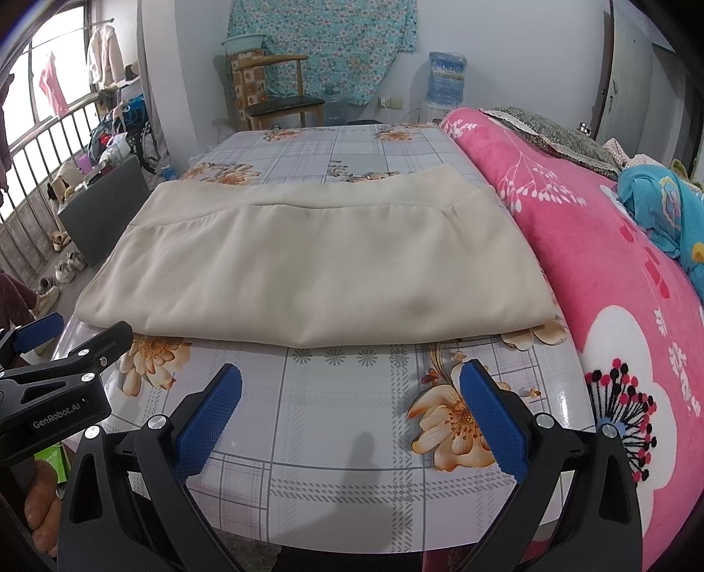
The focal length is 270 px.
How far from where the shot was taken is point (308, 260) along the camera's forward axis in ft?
0.752

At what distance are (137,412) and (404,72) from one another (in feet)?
7.019

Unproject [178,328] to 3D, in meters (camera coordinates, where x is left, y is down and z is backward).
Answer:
(0.146, 0.032, -0.199)

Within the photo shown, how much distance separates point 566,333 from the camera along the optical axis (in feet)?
0.612

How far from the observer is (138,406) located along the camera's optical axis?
16.6 cm

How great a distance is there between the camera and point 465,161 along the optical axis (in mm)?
433

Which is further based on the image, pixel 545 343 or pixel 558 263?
pixel 558 263

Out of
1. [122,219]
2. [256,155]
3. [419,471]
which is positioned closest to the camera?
[419,471]

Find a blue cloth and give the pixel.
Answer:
(660,207)

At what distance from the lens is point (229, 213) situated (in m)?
0.257

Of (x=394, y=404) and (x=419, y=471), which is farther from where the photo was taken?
(x=394, y=404)

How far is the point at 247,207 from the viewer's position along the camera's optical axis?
0.259m

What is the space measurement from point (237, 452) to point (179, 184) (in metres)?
0.366

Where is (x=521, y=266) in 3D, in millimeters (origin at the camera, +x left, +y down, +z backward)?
(-157, -22, -210)

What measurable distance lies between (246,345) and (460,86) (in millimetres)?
1941

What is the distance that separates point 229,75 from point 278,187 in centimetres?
195.3

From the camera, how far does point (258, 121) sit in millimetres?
1131

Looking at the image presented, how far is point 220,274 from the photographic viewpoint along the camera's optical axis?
217mm

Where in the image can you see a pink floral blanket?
[594,264]
